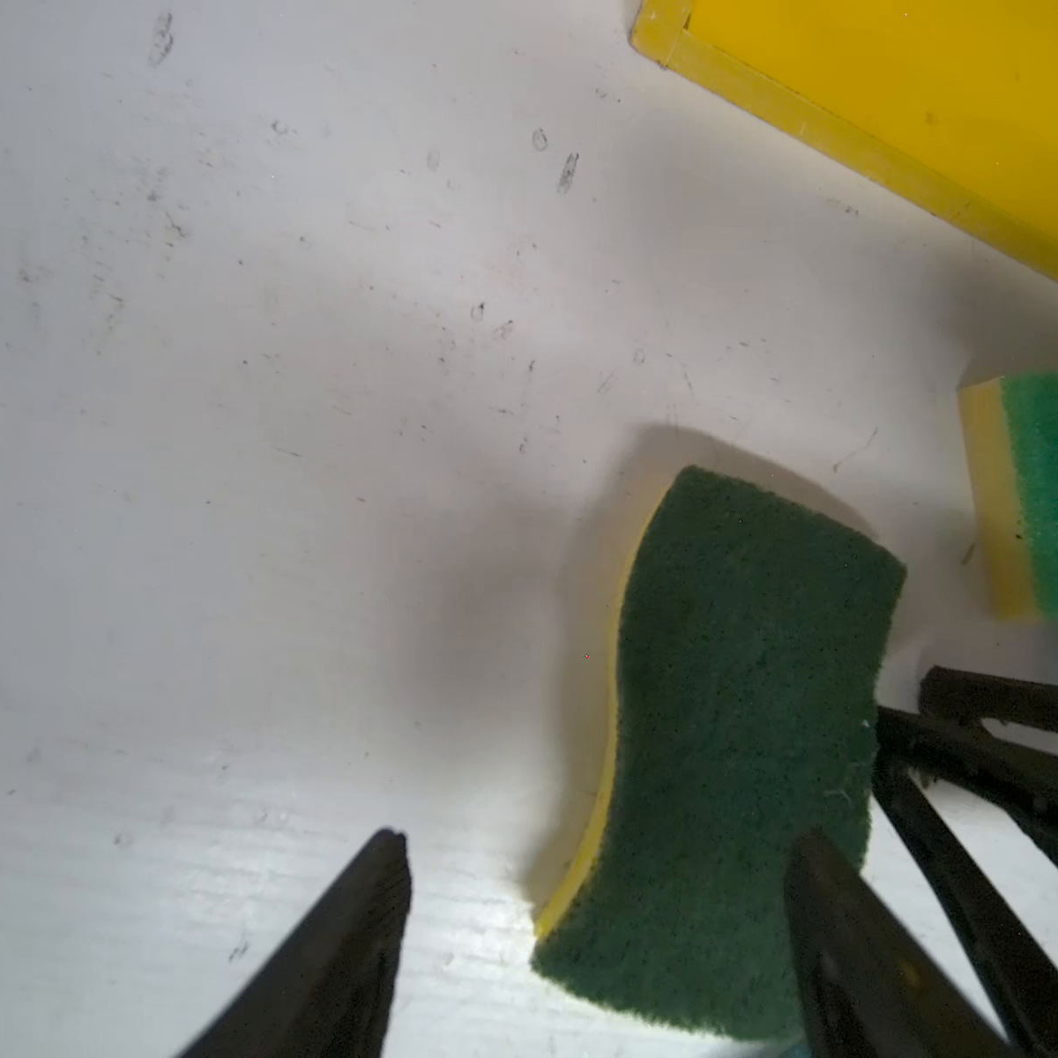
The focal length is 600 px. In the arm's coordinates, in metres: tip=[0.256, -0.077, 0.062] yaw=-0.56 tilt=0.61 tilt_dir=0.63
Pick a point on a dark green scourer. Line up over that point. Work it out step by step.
Dark green scourer: at (739, 715)
Going straight down, the gripper lands at: (531, 757)
Error right in the picture: about 0.043 m
Error up in the picture: about 0.012 m
Picture right, in the arm's axes = (cos(yaw), sin(yaw)) = (cos(-0.56), sin(-0.56)) = (0.847, -0.531)
Picture up, in the arm's axes = (-sin(yaw), cos(yaw)) = (0.531, 0.847)
Move = error right * picture right + error up * picture up = 0.043 * (0.847, -0.531) + 0.012 * (0.531, 0.847) = (0.043, -0.013) m
Goal = tip + move = (0.256, -0.077) + (0.043, -0.013) = (0.299, -0.090) m
Length of the move = sqrt(0.043^2 + (-0.013)^2) = 0.045 m
Lined up before moving (within 0.02 m)? 0.045 >= 0.02, so no
